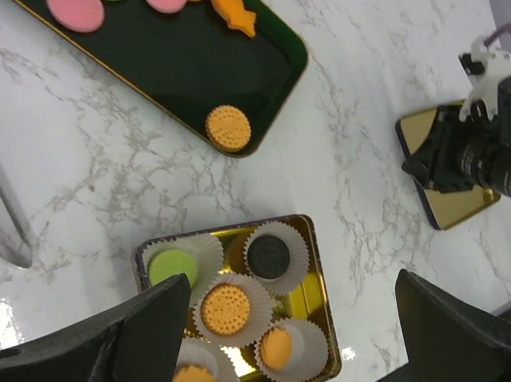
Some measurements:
Comparing the gold tray at <307, 301> with the dark tray at <193, 65>, the object farther away from the gripper's fingertips is the dark tray.
With the round dotted biscuit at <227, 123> and the orange cookie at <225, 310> compared, the object at the greater distance from the fingertips is the round dotted biscuit.
